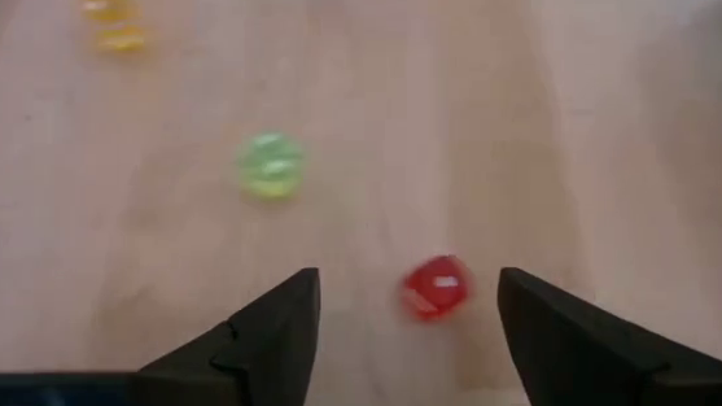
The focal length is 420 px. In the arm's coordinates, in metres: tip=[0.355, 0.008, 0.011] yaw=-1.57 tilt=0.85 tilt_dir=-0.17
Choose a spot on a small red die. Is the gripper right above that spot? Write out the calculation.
Small red die: pixel (436, 284)
Spot straight below the gripper: (398, 293)
Gap right in the picture ≈ 0.009 m
Gap up in the picture ≈ 0.000 m
Picture right, in the arm's axes = (cos(yaw), sin(yaw)) = (cos(-1.57), sin(-1.57)) = (0.001, -1.000)
Picture up, in the arm's axes = (-sin(yaw), cos(yaw)) = (1.000, 0.001)
Move = gap right × picture right + gap up × picture up = 0.009 × (0.001, -1.000) + 0.000 × (1.000, 0.001) = (0.000, -0.009) m
Target = tip + move = (0.355, 0.008) + (0.000, -0.009) = (0.355, -0.001) m
Distance to move = √(0.000² + (-0.009)²) = 0.009 m
Lined up (within 0.02 m)? 0.009 < 0.02, so yes
